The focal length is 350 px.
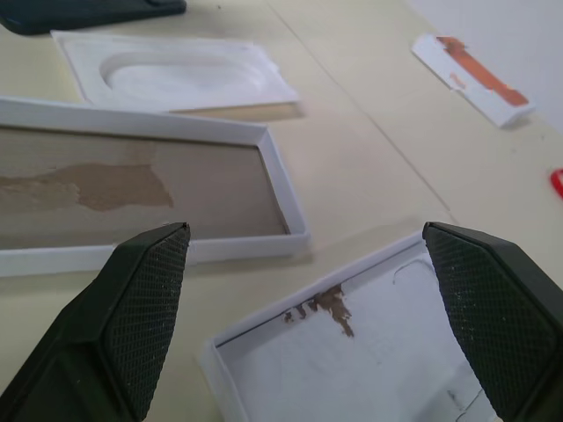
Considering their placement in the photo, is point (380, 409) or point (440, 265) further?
point (380, 409)

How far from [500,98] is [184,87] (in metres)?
0.418

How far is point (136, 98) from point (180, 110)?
0.105 feet

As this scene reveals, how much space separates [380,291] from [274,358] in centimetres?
9.1

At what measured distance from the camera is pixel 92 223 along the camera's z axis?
0.184 meters

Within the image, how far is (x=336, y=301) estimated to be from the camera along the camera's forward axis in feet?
0.703

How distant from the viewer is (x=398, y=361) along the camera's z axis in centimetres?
20.3

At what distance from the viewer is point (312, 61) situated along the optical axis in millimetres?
391

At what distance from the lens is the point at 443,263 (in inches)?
3.61

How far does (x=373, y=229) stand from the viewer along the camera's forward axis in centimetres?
26.8

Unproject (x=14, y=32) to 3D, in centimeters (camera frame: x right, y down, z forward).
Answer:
(-18.8, -12.8, 24.6)

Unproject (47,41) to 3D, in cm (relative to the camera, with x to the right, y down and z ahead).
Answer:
(-17.0, -12.6, 25.4)

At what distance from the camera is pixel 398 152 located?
0.350m

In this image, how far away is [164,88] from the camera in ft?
0.891

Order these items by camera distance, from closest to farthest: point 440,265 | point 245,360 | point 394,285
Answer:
point 440,265 < point 245,360 < point 394,285

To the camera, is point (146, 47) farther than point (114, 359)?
Yes

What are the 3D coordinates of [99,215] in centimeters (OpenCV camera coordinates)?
(-9.7, 0.3, 18.9)

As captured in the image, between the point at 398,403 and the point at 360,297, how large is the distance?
62 mm

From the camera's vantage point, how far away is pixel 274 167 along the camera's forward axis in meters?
0.253

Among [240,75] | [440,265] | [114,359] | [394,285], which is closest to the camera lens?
[114,359]

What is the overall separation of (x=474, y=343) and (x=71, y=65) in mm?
285

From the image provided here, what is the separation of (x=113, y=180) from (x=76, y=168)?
0.069 feet
